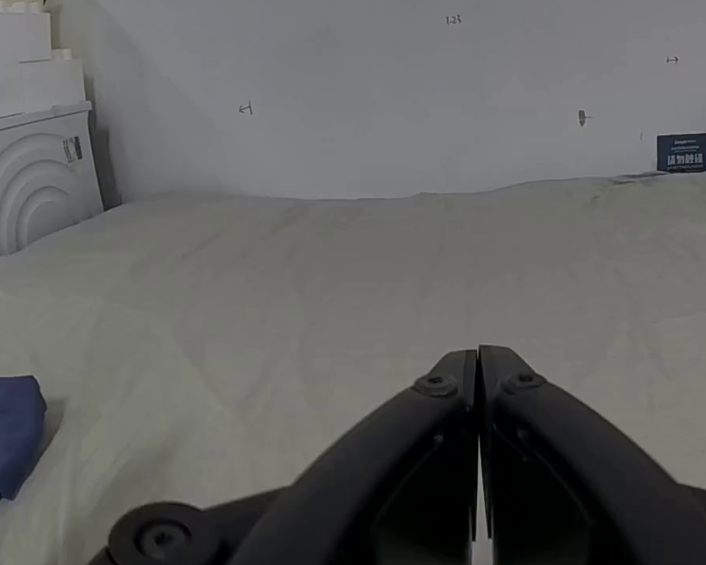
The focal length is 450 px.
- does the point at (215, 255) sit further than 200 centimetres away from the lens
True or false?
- false
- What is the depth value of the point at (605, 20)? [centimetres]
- It's about 88.2 centimetres away.
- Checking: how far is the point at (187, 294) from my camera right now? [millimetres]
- About 754 millimetres.
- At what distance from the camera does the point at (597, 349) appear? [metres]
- Maybe 0.466 metres.
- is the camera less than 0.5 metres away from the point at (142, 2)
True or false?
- false
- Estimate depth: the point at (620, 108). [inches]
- About 38.4 inches from the camera.
